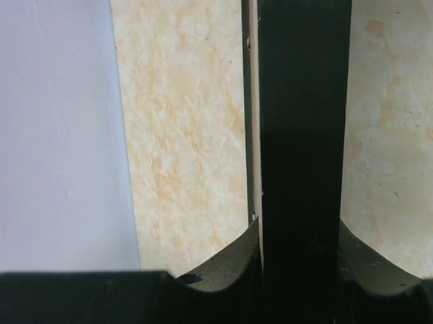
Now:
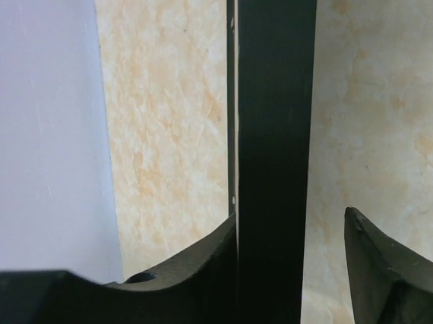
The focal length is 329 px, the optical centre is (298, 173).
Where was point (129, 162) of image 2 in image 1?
[147, 166]
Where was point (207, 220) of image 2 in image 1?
[227, 229]
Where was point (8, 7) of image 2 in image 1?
[24, 11]
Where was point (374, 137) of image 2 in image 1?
[407, 166]
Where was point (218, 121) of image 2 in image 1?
[241, 134]
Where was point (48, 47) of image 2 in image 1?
[65, 50]
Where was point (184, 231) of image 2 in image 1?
[204, 238]
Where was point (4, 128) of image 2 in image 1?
[24, 135]
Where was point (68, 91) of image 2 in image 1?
[85, 94]
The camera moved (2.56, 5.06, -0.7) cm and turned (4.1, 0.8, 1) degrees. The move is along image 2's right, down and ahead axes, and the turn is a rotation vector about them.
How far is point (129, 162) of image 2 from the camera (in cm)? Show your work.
In image 1: (147, 166)
Lens distortion: small
Without the rotation = (147, 166) rotated by (-4.1, -0.8, -1) degrees = (141, 192)
Shift in y = 192 - 162 = 30 px
Pixels from centre = 192 - 173 = 19 px
Depth = (focal length * move down - pixels from centre * move ahead) / shift = (329 * 5.06 - 19 * (-0.7)) / 30 = (1664.74 - (-13.3)) / 30 = 1678.04 / 30 = 55.9 cm
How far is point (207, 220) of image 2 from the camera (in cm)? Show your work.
In image 1: (227, 229)
Lens distortion: small
Without the rotation = (227, 229) rotated by (-4.1, -0.8, -1) degrees = (222, 255)
Shift in y = 255 - 220 = 35 px
Pixels from centre = 255 - 173 = 82 px
Depth = (focal length * move down - pixels from centre * move ahead) / shift = (329 * 5.06 - 82 * (-0.7)) / 35 = (1664.74 - (-57.4)) / 35 = 1722.14 / 35 = 49.2 cm
